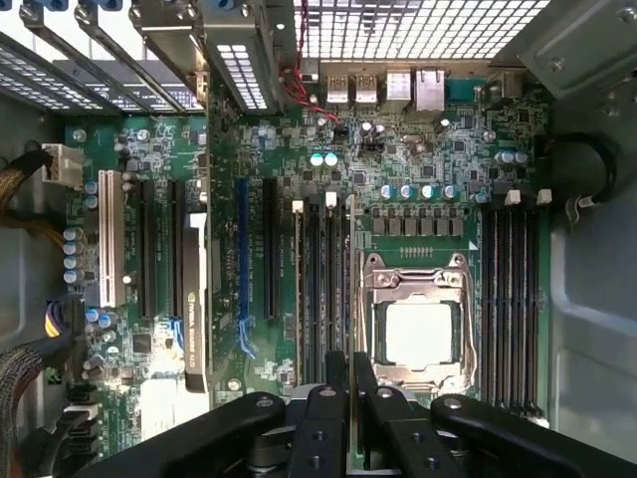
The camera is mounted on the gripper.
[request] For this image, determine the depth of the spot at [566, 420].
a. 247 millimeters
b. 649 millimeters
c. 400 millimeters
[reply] a
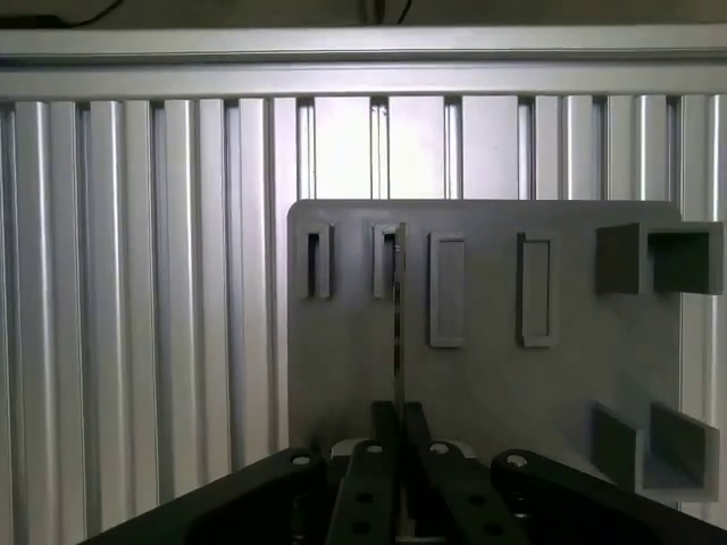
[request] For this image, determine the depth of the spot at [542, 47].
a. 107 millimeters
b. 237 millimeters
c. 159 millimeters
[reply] b
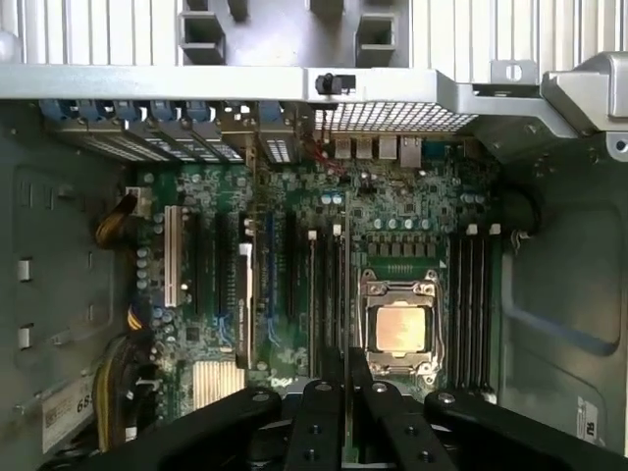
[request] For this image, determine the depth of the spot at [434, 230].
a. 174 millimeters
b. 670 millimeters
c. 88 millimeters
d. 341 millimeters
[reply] d
